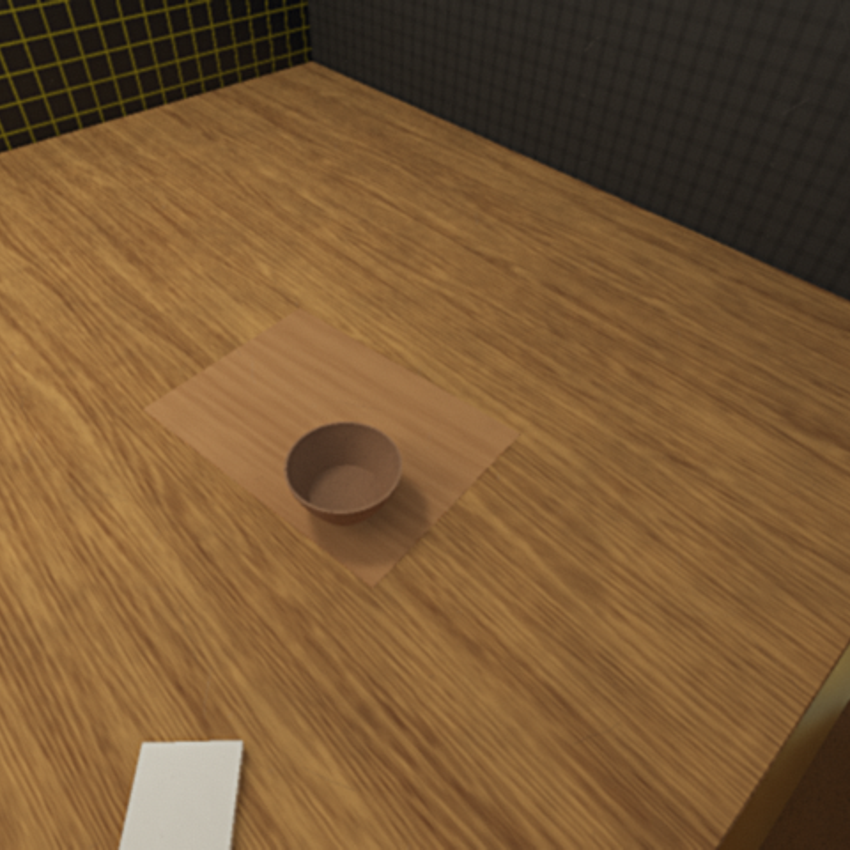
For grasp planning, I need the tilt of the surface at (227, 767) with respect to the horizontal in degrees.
0
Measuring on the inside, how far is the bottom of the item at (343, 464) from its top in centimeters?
4
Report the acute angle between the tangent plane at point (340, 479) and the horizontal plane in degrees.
0
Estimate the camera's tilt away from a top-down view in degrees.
43
